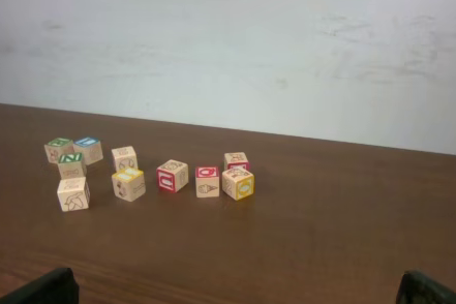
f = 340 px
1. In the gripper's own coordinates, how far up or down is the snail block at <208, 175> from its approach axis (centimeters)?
down 12.5 centimeters
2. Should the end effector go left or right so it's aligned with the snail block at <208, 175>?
left
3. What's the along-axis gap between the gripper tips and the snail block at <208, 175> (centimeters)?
32.0 centimeters
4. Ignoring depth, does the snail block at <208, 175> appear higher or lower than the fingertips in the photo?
higher
